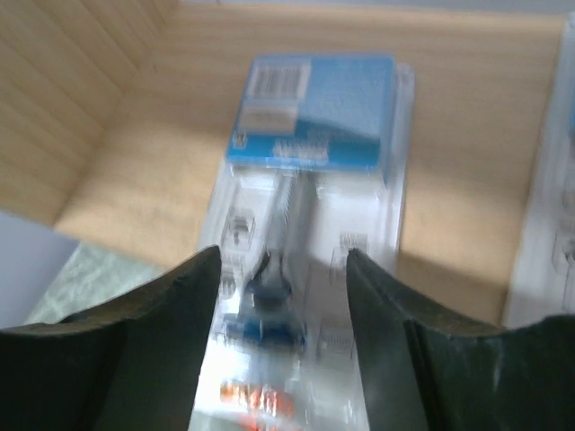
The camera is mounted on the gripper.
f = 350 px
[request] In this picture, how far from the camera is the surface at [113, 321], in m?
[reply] It's 0.072 m away.
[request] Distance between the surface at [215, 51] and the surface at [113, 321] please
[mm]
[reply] About 221 mm apart.
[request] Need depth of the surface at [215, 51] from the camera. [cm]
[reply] Somewhere near 24.5 cm.
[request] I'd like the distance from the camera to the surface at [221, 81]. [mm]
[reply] Maybe 234 mm.
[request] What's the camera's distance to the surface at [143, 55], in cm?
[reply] It's 25.9 cm away.
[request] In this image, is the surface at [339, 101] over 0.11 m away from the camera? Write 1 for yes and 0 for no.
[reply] 1
